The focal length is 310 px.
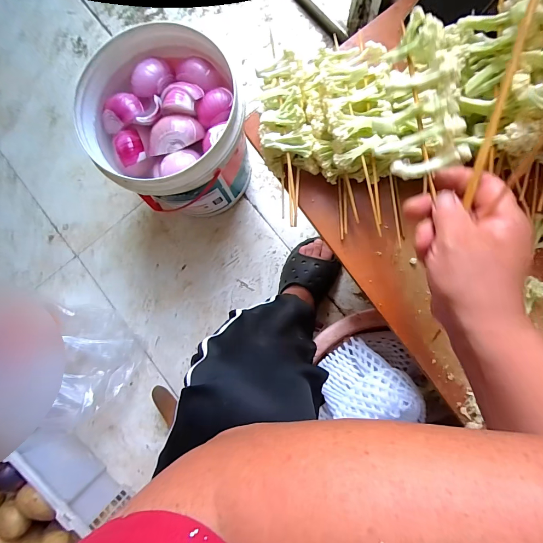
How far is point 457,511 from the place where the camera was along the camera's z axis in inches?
4.95

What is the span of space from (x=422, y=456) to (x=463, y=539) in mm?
30

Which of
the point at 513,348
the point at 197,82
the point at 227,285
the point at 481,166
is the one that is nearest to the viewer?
the point at 513,348

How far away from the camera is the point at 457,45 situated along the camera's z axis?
0.307 m

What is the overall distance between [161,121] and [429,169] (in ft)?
1.436

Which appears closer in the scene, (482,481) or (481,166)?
(482,481)

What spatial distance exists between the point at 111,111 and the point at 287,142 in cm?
33.9

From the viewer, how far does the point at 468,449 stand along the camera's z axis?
0.465 ft

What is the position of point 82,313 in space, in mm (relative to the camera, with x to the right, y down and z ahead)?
(-404, 91, 663)

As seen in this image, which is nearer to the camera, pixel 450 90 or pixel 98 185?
pixel 450 90

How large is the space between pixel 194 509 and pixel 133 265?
0.667 m

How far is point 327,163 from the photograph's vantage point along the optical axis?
38.7 cm

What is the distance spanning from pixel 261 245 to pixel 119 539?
601 mm

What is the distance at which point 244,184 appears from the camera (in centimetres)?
70.0

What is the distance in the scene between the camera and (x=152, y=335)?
0.715m

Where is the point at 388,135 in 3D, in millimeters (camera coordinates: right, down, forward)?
(135, -157, 358)

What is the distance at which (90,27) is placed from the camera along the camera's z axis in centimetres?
80.0

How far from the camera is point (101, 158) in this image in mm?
510

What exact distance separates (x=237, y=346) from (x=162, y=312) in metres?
0.506

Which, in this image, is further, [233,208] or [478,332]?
[233,208]

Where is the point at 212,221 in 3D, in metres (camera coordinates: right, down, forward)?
(-0.136, -0.116, 0.719)

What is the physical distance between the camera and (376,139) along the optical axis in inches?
13.84

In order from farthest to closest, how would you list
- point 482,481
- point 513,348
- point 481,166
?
point 481,166, point 513,348, point 482,481
